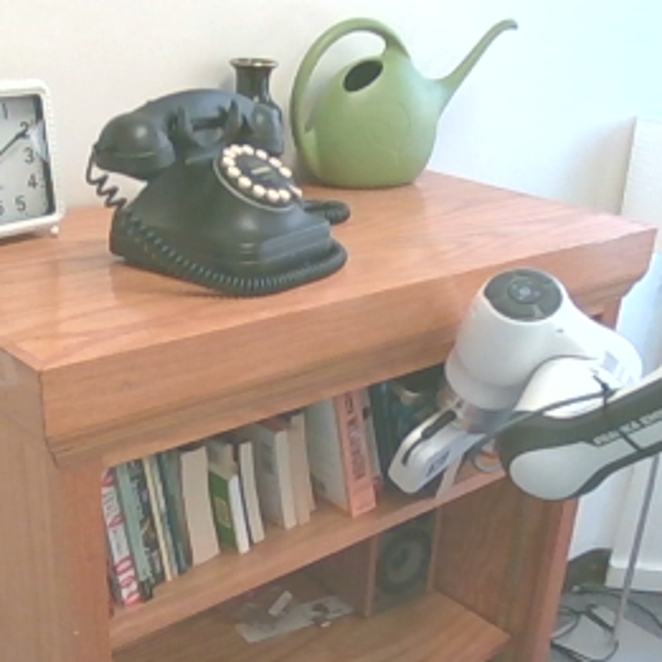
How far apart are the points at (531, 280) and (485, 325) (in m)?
0.058
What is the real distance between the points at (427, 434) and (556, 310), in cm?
18.5
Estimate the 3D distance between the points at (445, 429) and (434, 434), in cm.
1.4
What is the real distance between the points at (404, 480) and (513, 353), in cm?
20.1
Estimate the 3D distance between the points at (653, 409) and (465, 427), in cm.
25.5
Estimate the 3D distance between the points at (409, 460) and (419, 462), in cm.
1.1
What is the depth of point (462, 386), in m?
1.005
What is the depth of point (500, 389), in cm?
98.5
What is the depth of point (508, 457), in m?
0.918
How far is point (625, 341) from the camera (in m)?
0.947
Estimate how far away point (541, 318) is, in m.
0.906
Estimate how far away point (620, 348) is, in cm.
93.8
